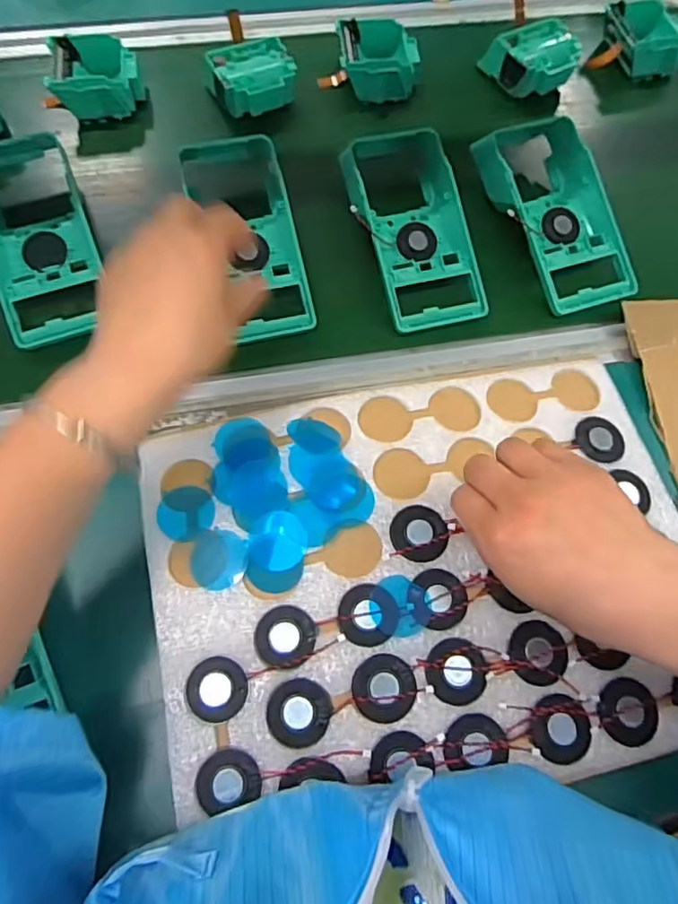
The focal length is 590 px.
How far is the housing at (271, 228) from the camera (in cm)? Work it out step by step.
Edges: (221, 139), (271, 339)
Physical size ≈ 17.3 cm
Size in the image = √((271 - 221)² + (339 - 139)²) = 206 px
Depth = focal length · physical size / size in the image = 590 · 17.3 / 206 = 49.5 cm
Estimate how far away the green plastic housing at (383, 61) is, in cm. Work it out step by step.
Edges: (378, 19), (378, 104)
Physical size ≈ 8.5 cm
Size in the image = 104 - 19 = 85 px
Depth = focal length · physical size / size in the image = 590 · 8.5 / 85 = 59.0 cm
